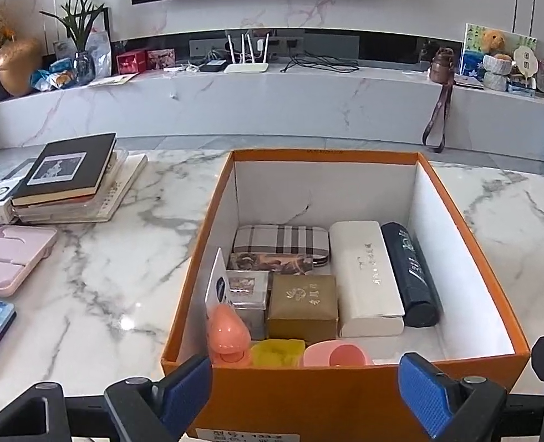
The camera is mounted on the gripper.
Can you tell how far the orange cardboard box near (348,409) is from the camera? 8.5 inches
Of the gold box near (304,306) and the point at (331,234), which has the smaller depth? The gold box near (304,306)
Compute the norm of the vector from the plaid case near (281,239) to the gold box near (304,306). 5.1 inches
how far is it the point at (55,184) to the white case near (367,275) 17.8 inches
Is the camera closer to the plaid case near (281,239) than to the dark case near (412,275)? No
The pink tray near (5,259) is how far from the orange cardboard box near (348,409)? 17.9 inches
